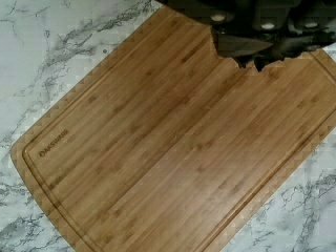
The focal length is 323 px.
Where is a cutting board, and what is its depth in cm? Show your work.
Pixel: (187, 142)
Endpoints: (109, 54), (256, 210)
Apparent span = sqrt((256 - 109)**2 + (210 - 54)**2) = 214 px
Physical span ~ 29.5 cm
Depth = focal length * physical span / apparent span = 323 * 29.5 / 214 = 44.5 cm
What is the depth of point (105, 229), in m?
0.419
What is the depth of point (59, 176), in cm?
43.4
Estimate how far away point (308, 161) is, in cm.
44.1
